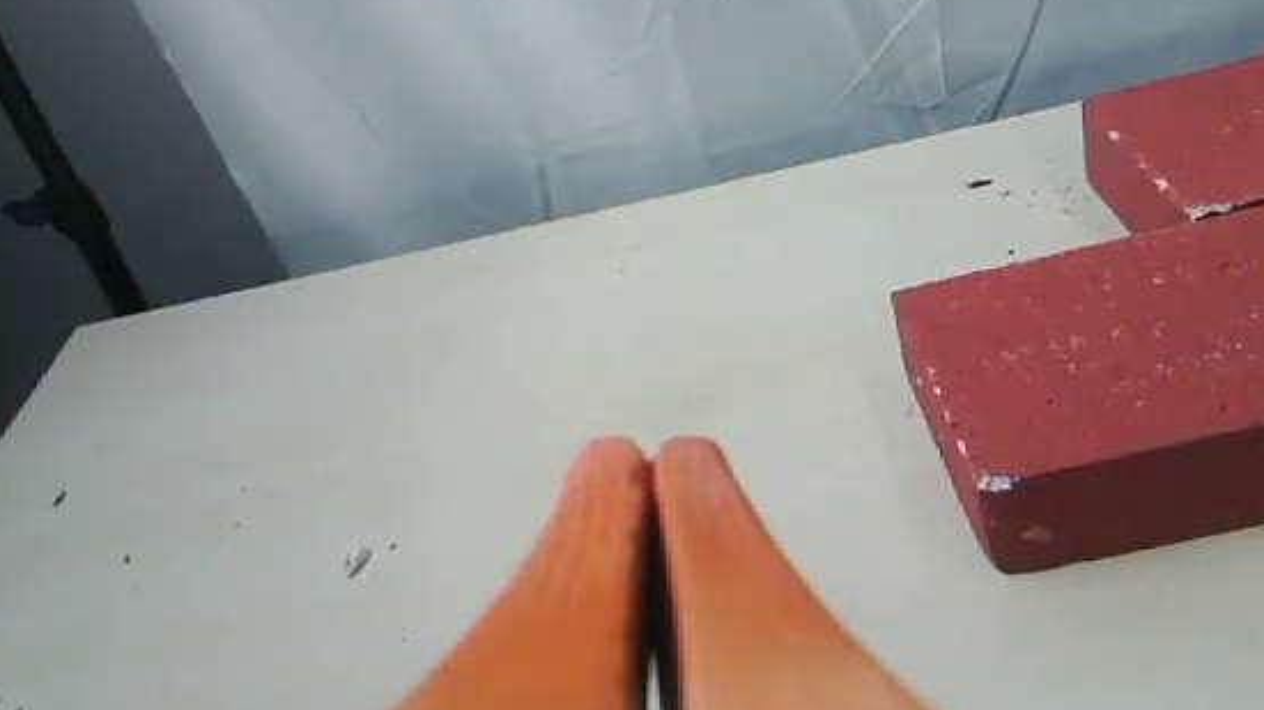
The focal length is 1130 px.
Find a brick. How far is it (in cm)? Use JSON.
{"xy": [1154, 387], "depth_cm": 40.5}
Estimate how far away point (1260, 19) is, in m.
0.710
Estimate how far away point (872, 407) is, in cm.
50.5
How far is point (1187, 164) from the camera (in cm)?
51.5
